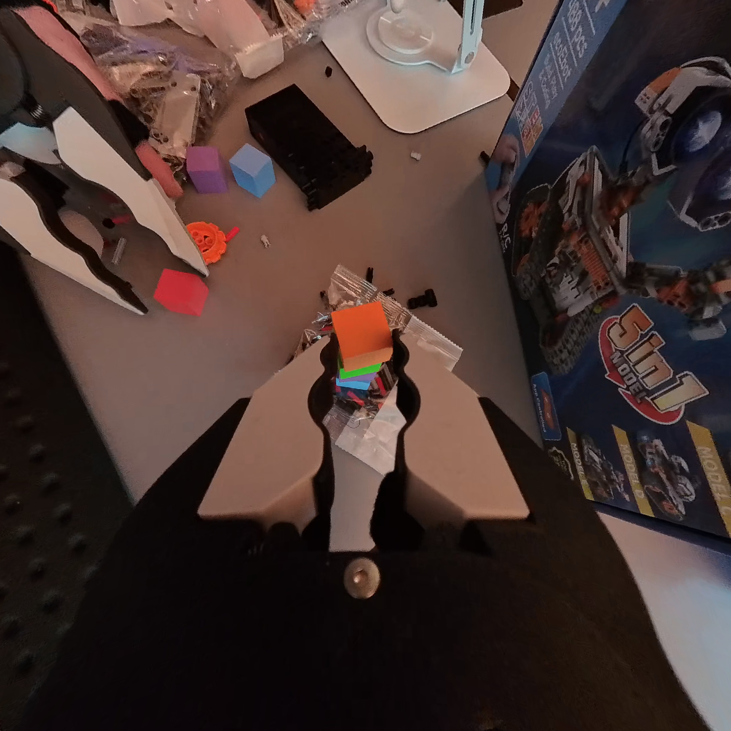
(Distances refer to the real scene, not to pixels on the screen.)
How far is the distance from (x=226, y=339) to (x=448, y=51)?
398 mm

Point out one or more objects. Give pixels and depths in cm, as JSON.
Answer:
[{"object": "purple cube", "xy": [206, 170], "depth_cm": 25.7}, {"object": "black perforated block", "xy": [308, 146], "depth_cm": 27.4}, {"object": "orange cube", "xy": [361, 334], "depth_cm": 14.8}, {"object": "large blue toy box", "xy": [632, 276], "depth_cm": 15.9}, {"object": "light blue cube", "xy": [253, 170], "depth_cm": 26.1}, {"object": "red cube", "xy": [180, 292], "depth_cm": 23.2}]

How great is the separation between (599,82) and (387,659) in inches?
10.46

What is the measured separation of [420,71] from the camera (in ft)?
1.099

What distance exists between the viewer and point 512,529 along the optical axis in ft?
0.198

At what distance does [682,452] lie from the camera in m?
0.142

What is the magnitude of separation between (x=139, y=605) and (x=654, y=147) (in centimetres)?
24.0

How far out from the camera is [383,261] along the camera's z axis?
283 millimetres

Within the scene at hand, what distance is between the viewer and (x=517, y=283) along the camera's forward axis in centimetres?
27.2

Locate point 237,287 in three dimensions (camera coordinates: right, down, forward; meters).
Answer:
(-0.110, -0.067, 0.263)

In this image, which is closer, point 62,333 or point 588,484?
point 588,484

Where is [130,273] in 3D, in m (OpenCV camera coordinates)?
(-0.196, -0.076, 0.256)

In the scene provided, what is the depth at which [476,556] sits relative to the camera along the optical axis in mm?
52

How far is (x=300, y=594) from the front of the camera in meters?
0.047

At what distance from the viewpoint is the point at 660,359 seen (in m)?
0.148

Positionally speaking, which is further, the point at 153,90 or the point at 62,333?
the point at 153,90

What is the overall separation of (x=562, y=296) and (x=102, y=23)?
48.1 centimetres

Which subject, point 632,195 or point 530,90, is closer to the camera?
point 632,195
